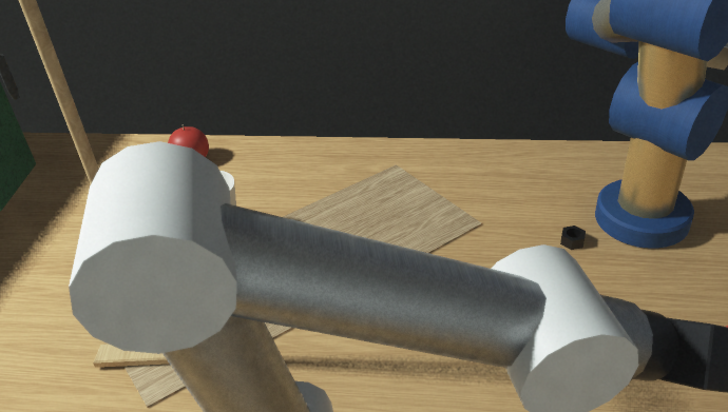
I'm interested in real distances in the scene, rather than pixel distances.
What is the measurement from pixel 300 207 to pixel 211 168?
2.191ft

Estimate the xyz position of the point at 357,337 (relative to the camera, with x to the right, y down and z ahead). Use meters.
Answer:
(-0.004, 0.082, 0.417)

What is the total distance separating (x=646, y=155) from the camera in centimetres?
89.1

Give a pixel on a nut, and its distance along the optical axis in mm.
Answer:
(573, 237), 948 mm

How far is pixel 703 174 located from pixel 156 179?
38.28 inches

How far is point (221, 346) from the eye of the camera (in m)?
0.406

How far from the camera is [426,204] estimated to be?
105.6 cm

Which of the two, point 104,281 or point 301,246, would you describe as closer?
point 104,281

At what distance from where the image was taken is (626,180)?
0.942 metres

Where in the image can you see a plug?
[4, 72]

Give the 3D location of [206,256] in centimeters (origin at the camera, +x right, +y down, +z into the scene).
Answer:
(-8.1, 2.6, 34.5)

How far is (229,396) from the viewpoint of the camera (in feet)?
1.414

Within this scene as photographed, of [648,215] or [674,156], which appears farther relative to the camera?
[648,215]

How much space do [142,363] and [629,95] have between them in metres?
0.704

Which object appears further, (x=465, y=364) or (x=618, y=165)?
(x=618, y=165)

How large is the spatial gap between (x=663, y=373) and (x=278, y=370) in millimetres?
292

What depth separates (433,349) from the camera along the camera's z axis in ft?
1.400

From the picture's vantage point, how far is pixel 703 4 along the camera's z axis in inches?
27.59

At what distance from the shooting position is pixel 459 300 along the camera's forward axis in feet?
1.367
